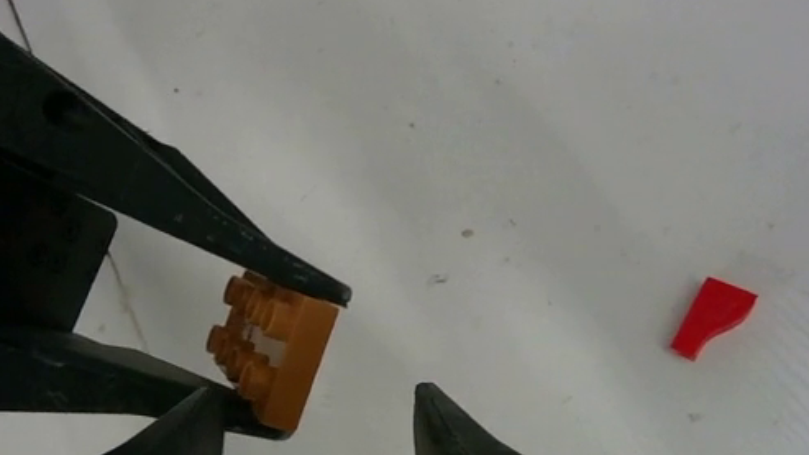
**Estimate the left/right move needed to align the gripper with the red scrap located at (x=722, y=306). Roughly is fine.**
15cm right

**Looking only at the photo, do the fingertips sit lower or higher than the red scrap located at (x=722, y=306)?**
lower

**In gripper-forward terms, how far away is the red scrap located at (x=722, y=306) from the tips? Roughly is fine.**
8cm

